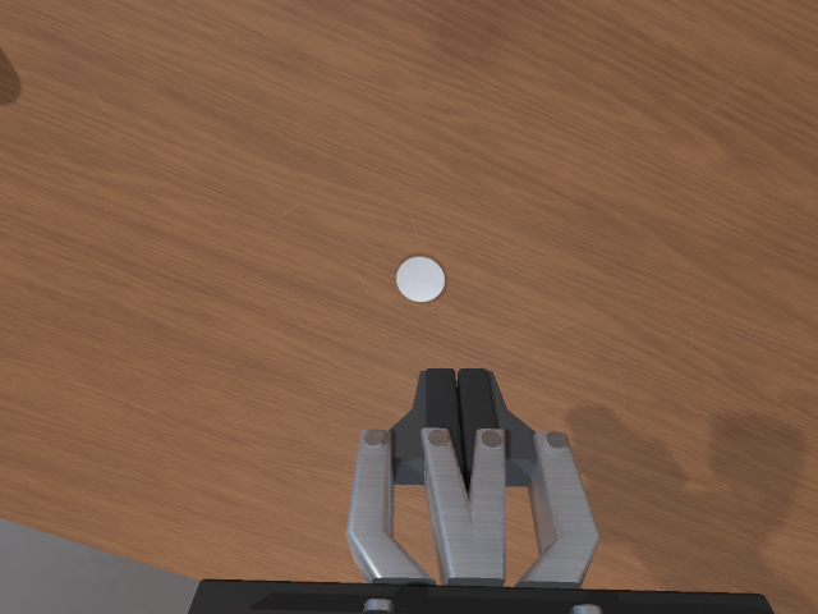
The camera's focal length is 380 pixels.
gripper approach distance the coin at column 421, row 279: 3.6 in
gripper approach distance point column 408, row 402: 3.0 in
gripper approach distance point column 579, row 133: 4.0 in
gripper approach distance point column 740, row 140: 3.8 in
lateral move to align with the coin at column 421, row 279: 0.4 in to the left
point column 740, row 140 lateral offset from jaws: 4.8 in to the right
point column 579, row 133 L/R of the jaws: right
